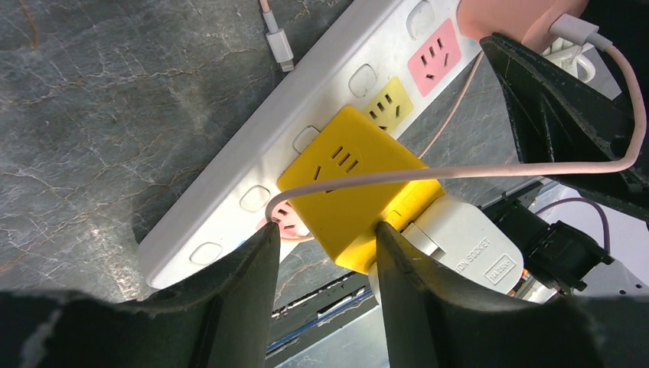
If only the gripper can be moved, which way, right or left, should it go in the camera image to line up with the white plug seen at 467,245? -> Right.
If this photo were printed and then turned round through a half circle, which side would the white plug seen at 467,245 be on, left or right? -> Left.
